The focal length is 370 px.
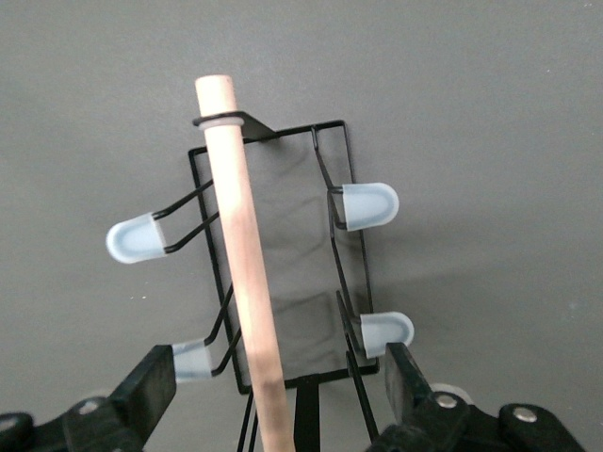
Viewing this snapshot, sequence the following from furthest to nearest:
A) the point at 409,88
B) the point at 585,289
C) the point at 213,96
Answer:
the point at 585,289 → the point at 409,88 → the point at 213,96

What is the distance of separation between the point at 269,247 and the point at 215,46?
16.8 centimetres

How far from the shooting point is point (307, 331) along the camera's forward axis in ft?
1.083

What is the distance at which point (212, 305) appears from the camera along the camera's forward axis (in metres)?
0.326

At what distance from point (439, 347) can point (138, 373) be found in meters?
0.282

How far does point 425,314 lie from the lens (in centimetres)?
32.8

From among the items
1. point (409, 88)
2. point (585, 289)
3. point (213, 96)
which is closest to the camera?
point (213, 96)

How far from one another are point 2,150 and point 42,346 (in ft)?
0.577

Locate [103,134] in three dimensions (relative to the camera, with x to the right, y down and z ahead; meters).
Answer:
(-0.166, -0.079, 0.300)

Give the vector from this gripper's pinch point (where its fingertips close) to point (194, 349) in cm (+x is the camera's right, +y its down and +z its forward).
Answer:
(-4.1, -0.7, 0.5)

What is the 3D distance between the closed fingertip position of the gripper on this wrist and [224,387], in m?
0.204

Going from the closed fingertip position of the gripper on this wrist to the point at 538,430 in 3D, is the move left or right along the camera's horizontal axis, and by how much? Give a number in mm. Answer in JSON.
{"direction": "right", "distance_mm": 69}

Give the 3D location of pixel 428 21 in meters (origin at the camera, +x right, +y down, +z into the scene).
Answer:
(0.098, -0.165, 0.285)

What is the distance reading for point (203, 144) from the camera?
0.988ft

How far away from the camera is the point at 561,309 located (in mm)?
328

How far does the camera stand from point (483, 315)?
0.328m

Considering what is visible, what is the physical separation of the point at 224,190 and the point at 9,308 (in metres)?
0.313

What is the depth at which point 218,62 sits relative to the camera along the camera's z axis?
11.44 inches

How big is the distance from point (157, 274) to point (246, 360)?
4.35 inches

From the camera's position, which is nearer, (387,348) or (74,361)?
(387,348)

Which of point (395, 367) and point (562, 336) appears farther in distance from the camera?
point (562, 336)

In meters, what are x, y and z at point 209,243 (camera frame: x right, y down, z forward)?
(-0.081, 0.011, 0.312)

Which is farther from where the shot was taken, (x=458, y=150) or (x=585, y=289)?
(x=585, y=289)

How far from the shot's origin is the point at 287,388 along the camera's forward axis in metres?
0.337

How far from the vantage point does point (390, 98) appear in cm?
29.5

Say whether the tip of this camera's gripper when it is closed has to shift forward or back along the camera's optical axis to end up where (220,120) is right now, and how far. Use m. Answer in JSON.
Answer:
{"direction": "back", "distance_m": 0.034}

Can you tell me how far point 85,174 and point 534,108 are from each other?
0.377 meters
